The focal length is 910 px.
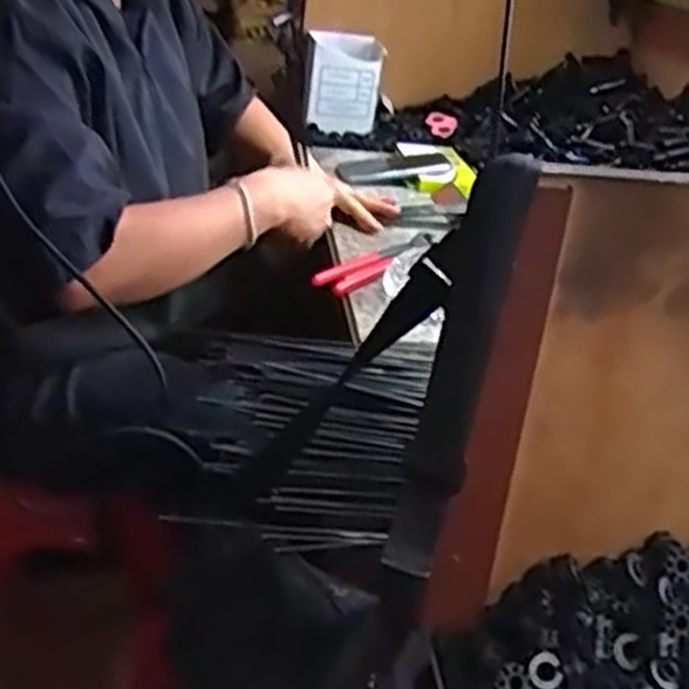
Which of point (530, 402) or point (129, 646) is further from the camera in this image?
point (129, 646)

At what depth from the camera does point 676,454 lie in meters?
0.513

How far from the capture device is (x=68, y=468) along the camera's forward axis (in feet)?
3.633

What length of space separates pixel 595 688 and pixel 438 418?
17.5 centimetres

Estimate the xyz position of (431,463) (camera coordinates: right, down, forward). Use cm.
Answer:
(4.2, 5.7, 44.2)

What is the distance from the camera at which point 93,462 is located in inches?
43.44

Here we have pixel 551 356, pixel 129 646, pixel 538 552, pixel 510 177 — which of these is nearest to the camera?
pixel 510 177

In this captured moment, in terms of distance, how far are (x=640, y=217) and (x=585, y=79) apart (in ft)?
4.386

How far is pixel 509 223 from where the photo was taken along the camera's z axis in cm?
41.2

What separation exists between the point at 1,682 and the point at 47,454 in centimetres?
38.9

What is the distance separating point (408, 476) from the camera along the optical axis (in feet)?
1.456

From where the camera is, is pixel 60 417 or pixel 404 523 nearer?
pixel 404 523

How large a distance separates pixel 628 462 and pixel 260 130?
3.247ft

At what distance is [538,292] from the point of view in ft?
1.419

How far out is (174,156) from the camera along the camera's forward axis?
1101 mm

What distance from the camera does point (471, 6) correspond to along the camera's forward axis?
162.4cm

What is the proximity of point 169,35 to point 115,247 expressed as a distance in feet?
1.299

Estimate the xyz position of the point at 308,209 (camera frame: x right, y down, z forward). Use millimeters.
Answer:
(-38, -147, 971)

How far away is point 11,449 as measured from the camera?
108.3 centimetres

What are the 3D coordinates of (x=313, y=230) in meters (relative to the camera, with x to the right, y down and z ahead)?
(-0.033, -0.125, 0.981)

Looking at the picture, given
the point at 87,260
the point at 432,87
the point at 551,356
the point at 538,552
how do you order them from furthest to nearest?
the point at 432,87
the point at 87,260
the point at 538,552
the point at 551,356

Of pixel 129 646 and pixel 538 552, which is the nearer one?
pixel 538 552

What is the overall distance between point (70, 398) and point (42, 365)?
5.1 centimetres
